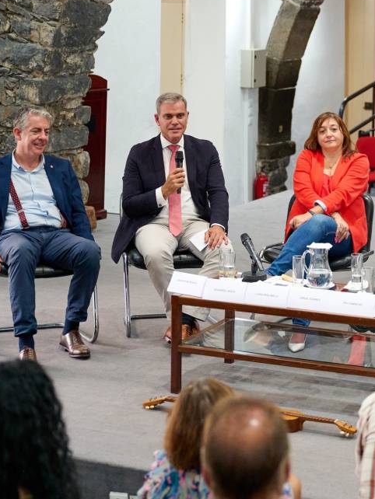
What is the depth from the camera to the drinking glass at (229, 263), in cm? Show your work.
Edge pixels: (228, 249), (228, 277)
Physical size across the view ≈ 12.0 cm
Size in pixels = 277 − 249 = 28 px
Focal length ≈ 1010 px
Depth = focal length × physical size ÷ size in pixels = 1010 × 12.0 ÷ 28 = 432.9 cm
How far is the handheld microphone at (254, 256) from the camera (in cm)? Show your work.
Edge pixels: (241, 234), (257, 281)
Physical size across the view ≈ 23.7 cm
Size in pixels = √((257 − 241)² + (281 − 234)²) = 50 px
Depth = focal length × physical size ÷ size in pixels = 1010 × 23.7 ÷ 50 = 478.7 cm
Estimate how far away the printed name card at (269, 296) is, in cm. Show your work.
Edge pixels: (244, 292), (288, 298)
Physical size across the view ≈ 17.3 cm
Size in pixels = √((288 − 244)² + (298 − 292)²) = 44 px
Depth = focal length × physical size ÷ size in pixels = 1010 × 17.3 ÷ 44 = 397.1 cm
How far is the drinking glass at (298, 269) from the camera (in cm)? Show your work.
Edge pixels: (298, 255), (298, 283)
Physical size across the view ≈ 11.7 cm
Size in pixels = 283 − 255 = 28 px
Depth = focal length × physical size ÷ size in pixels = 1010 × 11.7 ÷ 28 = 422.0 cm
